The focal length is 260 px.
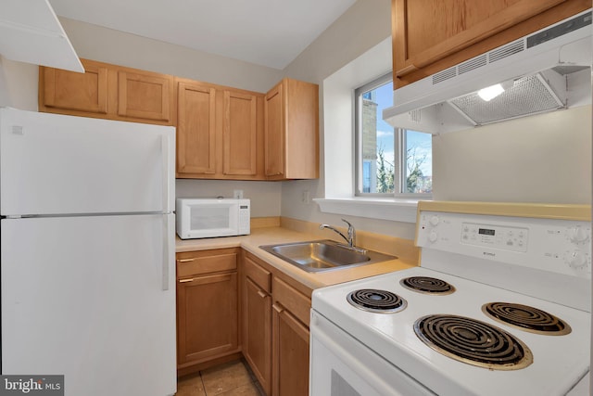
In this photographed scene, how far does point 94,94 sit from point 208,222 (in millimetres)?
1210

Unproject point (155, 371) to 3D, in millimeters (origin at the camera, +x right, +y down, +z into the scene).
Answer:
(-814, 999, 1509)

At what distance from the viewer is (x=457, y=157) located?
120cm

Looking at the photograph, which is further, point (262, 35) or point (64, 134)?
point (262, 35)

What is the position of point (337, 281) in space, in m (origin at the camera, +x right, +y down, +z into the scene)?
(0.17, 0.34, 1.06)

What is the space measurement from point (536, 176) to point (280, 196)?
2.16 meters

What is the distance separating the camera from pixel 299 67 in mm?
2486

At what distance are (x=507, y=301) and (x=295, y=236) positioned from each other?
5.00ft

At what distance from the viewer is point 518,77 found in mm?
650

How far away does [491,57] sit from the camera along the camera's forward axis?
29.1 inches

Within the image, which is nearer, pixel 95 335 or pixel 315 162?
pixel 95 335

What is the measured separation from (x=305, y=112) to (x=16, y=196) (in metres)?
1.80

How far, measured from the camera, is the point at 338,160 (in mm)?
2164

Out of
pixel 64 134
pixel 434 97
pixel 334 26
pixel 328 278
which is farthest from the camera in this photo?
pixel 334 26

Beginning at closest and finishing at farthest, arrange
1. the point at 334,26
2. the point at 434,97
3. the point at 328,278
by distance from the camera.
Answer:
1. the point at 434,97
2. the point at 328,278
3. the point at 334,26

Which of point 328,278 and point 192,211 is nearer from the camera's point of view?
point 328,278

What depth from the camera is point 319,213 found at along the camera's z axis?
7.17 ft

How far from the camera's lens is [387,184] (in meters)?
1.96

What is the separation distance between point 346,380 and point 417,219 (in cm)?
77

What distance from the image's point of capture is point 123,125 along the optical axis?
55.8 inches

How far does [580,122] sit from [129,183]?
192 centimetres

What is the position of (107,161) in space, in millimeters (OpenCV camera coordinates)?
(-999, -190, 1380)

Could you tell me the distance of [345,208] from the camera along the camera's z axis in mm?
1850
